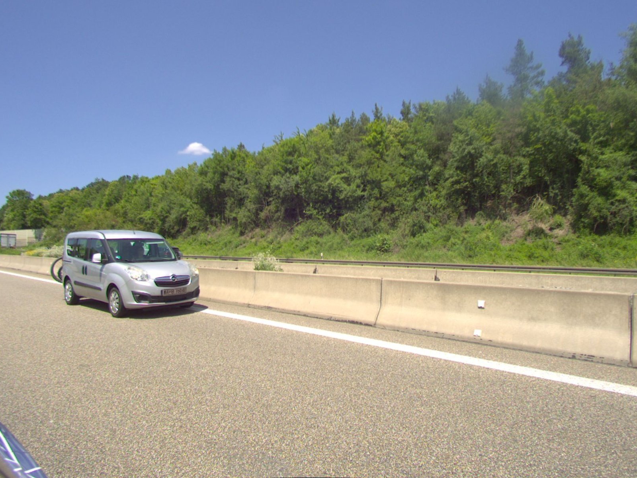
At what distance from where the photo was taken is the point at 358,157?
1836 inches

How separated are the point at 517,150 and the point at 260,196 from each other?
32801 mm

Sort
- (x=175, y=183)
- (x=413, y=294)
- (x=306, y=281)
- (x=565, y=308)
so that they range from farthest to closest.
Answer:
(x=175, y=183) > (x=306, y=281) > (x=413, y=294) > (x=565, y=308)

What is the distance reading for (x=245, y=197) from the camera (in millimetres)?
56516

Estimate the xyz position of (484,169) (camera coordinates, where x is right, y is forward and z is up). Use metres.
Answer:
(14.04, 33.69, 5.71)

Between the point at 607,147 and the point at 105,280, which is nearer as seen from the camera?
the point at 105,280

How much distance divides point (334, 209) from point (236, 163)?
71.5ft

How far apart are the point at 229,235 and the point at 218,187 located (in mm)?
8209

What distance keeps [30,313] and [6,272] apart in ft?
57.9

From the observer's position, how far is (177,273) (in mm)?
8953

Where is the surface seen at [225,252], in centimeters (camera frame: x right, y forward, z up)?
(-1218, 5199, -173)

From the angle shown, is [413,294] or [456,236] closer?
[413,294]

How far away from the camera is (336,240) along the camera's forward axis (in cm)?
4279

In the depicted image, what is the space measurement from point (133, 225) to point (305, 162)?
148ft

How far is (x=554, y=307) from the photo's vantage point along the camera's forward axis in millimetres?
5283

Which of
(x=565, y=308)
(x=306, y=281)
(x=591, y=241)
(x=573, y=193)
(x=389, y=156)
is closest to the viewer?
(x=565, y=308)

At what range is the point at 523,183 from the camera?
109 ft

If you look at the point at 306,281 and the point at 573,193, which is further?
the point at 573,193

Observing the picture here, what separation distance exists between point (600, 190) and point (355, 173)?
73.9 feet

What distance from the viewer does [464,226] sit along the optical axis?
113ft

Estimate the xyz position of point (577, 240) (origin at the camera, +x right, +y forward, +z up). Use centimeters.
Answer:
(1777, 2743, -11)

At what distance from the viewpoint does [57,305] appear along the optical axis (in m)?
9.77

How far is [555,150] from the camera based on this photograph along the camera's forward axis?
104ft
